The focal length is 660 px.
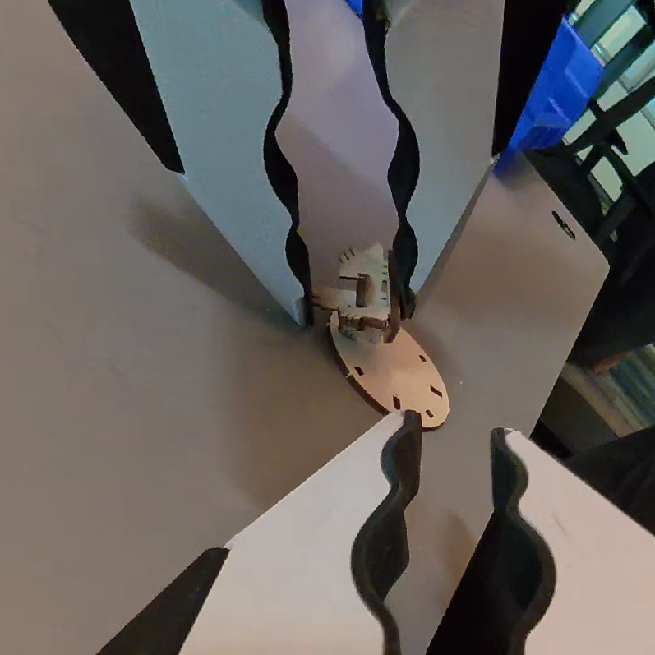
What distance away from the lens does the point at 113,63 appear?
0.15m

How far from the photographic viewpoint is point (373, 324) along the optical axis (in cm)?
20.8

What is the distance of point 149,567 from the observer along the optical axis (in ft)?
0.42

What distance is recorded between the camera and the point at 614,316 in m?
2.48

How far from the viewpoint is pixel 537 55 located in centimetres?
15.2

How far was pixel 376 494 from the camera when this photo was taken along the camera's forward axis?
0.341ft

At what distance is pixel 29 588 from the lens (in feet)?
0.37
